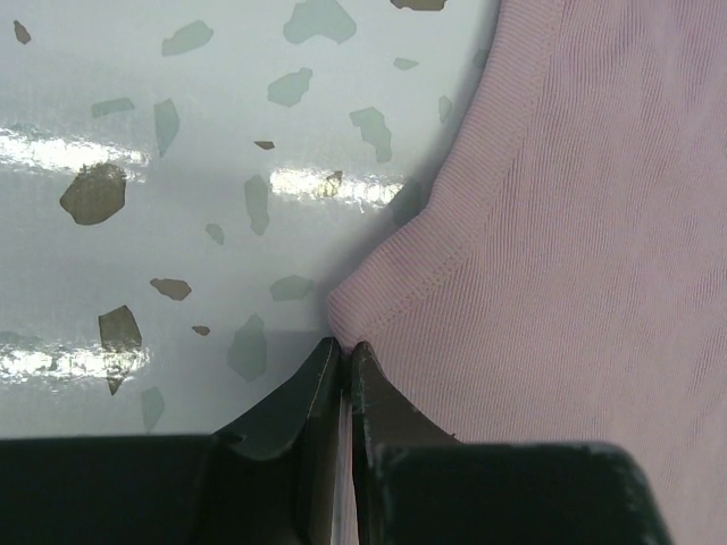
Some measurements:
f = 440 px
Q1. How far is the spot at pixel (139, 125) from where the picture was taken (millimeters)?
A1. 123 millimeters

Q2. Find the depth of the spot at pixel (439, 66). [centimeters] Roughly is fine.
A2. 15 centimeters

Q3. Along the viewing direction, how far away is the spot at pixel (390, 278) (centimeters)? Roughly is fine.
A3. 15 centimeters

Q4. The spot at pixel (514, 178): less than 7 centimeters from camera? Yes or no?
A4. no

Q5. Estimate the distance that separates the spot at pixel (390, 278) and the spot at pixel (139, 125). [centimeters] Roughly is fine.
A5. 9 centimeters

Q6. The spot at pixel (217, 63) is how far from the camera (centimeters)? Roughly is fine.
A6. 13 centimeters

